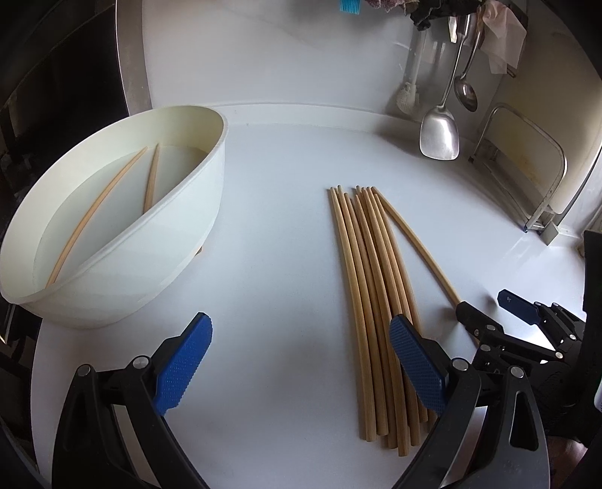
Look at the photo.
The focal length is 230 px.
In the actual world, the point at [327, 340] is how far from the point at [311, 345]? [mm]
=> 11 mm
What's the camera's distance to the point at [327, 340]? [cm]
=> 14.8 cm
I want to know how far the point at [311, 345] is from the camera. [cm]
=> 14.5 cm
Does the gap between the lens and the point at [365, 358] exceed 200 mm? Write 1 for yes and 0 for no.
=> 0
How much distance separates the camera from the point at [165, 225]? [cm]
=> 11.4 cm
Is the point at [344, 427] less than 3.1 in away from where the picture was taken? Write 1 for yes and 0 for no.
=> 0
